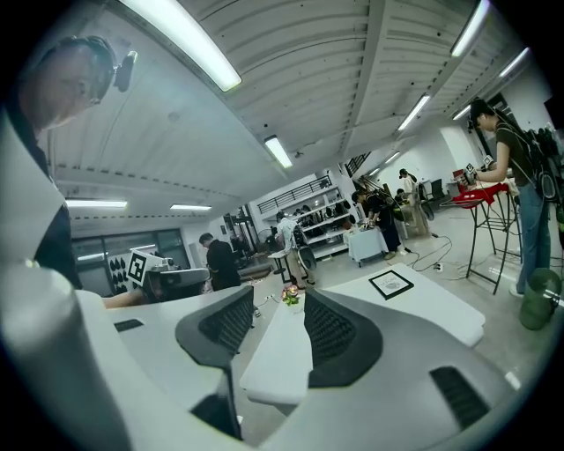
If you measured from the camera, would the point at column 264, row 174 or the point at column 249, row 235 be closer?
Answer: the point at column 264, row 174
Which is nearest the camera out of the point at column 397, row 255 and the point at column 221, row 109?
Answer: the point at column 221, row 109
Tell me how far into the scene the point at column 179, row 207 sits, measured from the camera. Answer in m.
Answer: 2.64 m
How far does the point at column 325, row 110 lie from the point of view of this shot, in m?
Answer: 1.91 m
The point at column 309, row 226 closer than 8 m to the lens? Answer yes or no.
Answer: yes
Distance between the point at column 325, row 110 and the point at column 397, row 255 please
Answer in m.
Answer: 3.06 m
